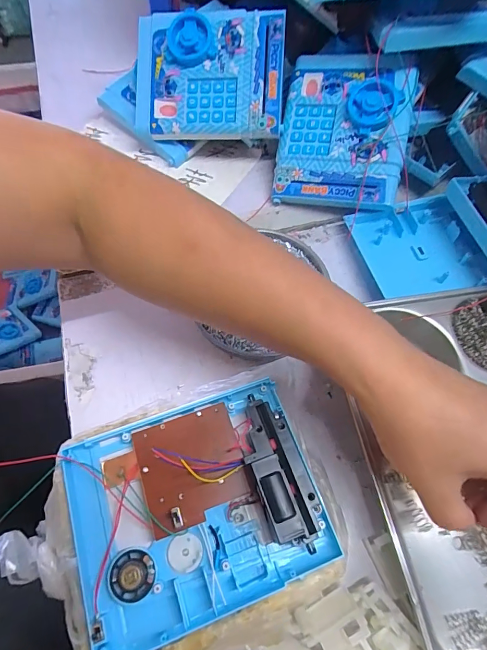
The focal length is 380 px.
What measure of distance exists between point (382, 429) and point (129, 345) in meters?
0.24

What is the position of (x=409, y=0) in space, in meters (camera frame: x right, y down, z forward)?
(0.152, -0.298, 0.351)

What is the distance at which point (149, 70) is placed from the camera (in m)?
0.42

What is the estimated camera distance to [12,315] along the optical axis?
3.282 feet

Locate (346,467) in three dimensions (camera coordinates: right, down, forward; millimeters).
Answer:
(85, 117, 315)

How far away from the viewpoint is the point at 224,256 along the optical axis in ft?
0.73

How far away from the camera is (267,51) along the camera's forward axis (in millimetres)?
398

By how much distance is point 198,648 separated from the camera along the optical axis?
0.23 metres

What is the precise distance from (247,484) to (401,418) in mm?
126

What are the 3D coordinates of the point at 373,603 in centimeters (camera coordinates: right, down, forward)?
(8.9, 19.0, 26.1)

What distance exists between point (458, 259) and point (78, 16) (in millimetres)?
675

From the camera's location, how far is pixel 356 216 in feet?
1.33

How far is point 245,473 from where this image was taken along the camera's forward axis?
0.27 metres

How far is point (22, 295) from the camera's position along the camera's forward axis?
102.2cm

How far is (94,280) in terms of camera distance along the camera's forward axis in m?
0.38

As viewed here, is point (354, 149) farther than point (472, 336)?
Yes

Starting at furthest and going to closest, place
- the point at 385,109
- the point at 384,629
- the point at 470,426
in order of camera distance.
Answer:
the point at 385,109 → the point at 384,629 → the point at 470,426

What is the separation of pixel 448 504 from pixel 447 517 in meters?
0.01

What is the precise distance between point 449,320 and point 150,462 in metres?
0.28

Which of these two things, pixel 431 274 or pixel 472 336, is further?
pixel 431 274

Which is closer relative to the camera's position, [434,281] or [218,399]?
[218,399]

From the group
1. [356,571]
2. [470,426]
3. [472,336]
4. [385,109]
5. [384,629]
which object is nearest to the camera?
[470,426]

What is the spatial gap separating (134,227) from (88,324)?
0.591ft
